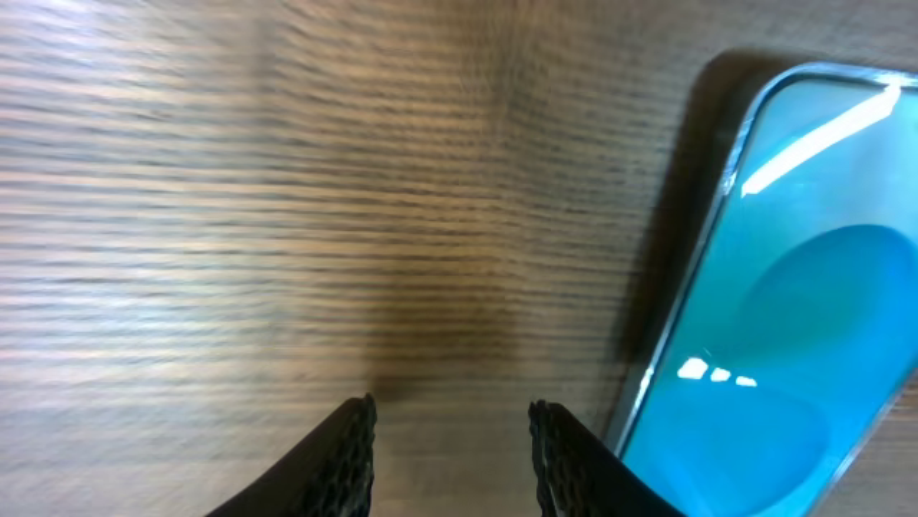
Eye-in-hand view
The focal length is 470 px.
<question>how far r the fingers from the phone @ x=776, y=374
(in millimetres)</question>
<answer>75 mm</answer>
